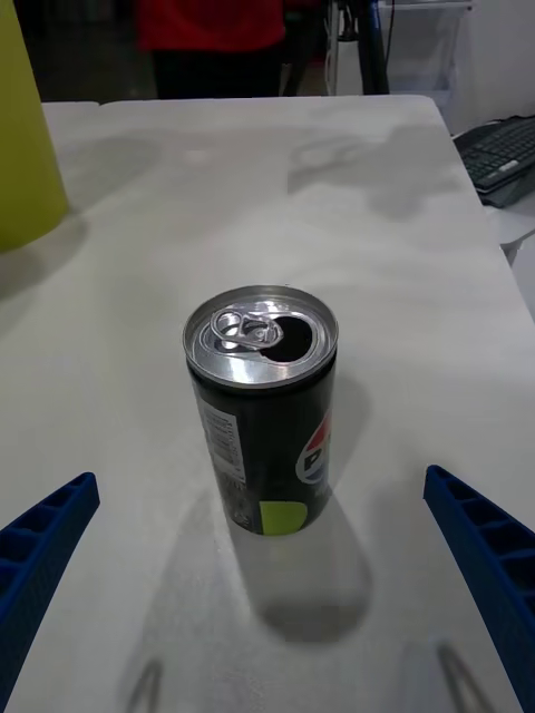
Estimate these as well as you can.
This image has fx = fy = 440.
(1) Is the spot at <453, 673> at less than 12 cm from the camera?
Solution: No
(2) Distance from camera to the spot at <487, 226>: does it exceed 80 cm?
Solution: No
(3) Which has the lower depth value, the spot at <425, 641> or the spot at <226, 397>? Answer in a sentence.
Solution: For the spot at <425, 641> versus the spot at <226, 397>, closer to the camera is the spot at <226, 397>.
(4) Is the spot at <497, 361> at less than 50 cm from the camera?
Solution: Yes
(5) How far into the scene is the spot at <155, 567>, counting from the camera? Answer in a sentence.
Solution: The spot at <155, 567> sits 20 cm from the camera.
